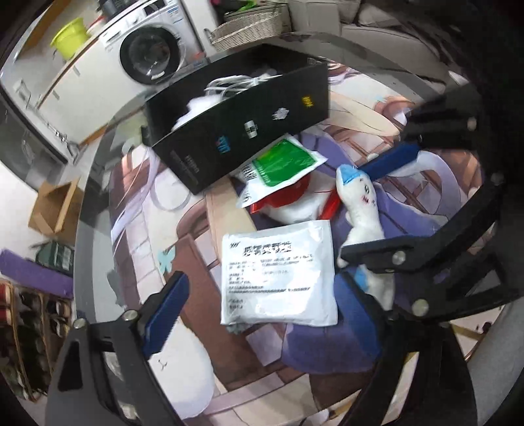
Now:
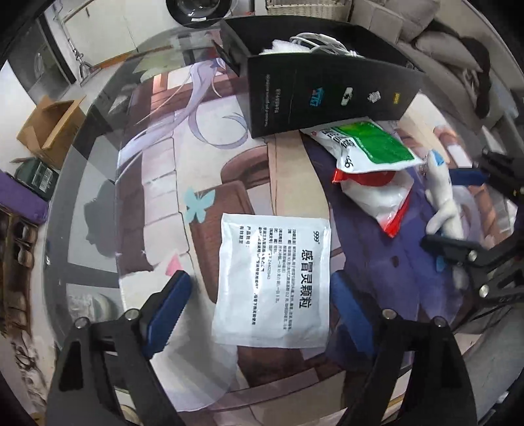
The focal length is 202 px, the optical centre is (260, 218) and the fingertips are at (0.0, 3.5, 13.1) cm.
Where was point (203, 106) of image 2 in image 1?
[157, 179]
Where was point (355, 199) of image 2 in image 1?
[280, 220]
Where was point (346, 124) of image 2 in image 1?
[264, 151]
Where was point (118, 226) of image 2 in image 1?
[120, 286]
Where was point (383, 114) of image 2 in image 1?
[303, 123]
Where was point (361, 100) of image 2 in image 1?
[271, 123]
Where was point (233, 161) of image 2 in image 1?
[183, 219]
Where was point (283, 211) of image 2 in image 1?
[221, 249]
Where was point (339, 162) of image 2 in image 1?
[240, 198]
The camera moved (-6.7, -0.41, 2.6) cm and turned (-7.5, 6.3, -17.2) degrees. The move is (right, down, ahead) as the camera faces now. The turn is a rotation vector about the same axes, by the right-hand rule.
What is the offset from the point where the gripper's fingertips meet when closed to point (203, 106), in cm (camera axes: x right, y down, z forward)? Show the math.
In image 1: (157, 179)
Lens distortion: too large to triangulate
Estimated depth ≈ 16.9 cm
Right of the camera ≈ -5.6 cm
Down from the camera ≈ -10.8 cm
From the fingertips = (right, down, depth) - fingertips = (-5.6, -10.8, 16.9) - (0.0, 3.5, 13.1) = (-5.6, -14.3, 3.8) cm
If I closed now, would that point be between the fingertips? no
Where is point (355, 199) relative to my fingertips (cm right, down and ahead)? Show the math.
In image 1: (280, 220)
Lens distortion: too large to triangulate
Estimated depth ≈ 12.8 cm
Right of the camera ≈ 6.5 cm
Down from the camera ≈ -1.3 cm
From the fingertips = (right, down, depth) - fingertips = (6.5, -1.3, 12.8) - (0.0, 3.5, 13.1) = (6.5, -4.8, -0.3) cm
If I closed now, would that point be between the fingertips? no
